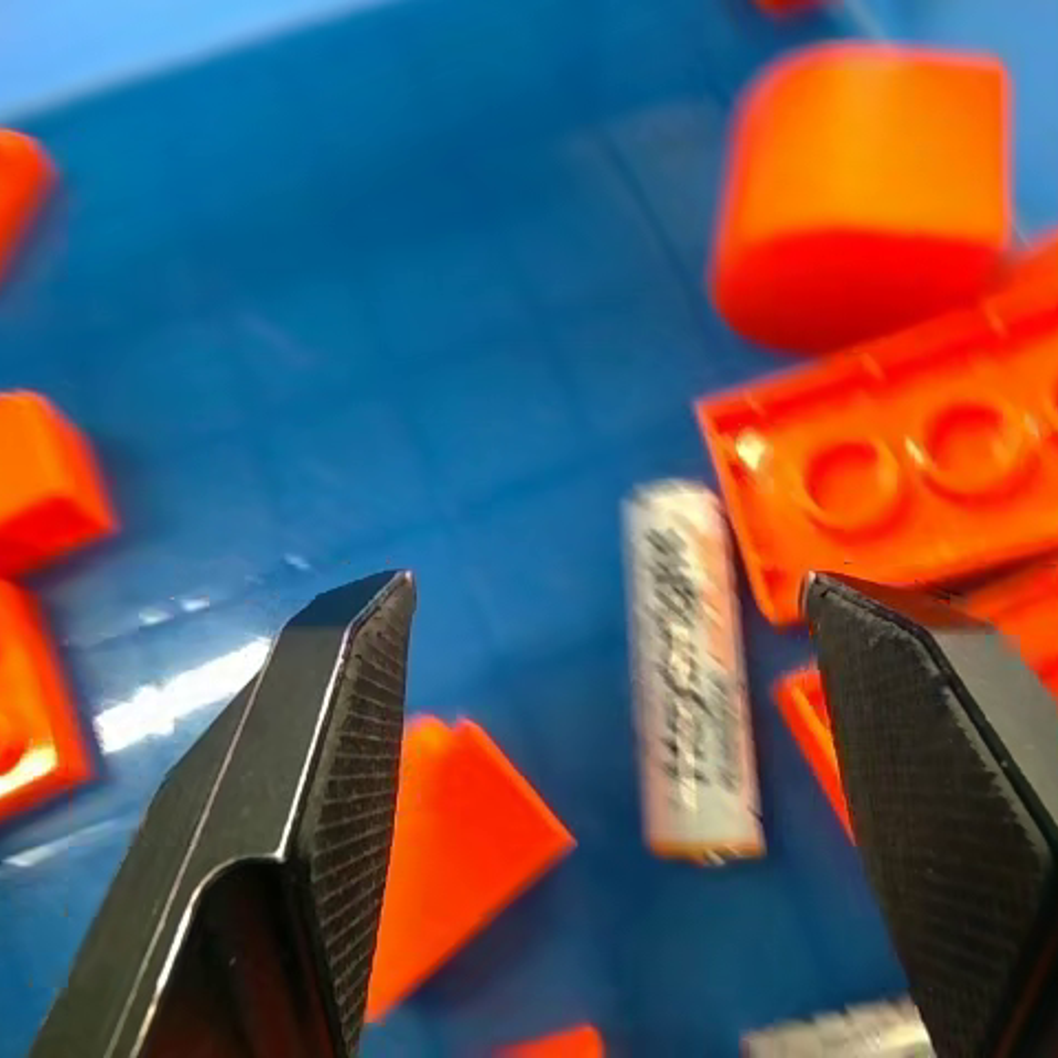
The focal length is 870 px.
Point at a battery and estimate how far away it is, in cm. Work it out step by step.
Position in the image: (693, 666)
Opposite edges: (672, 482), (706, 862)
Apparent size = √((706 - 672)² + (862 - 482)²) = 382 px
Real size ≈ 5.3 cm
Distance from the camera = focal length · real size / apparent size = 870 · 5.3 / 382 = 12.1 cm
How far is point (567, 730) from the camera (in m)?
0.123
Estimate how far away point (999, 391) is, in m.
0.113
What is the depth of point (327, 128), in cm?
16.6
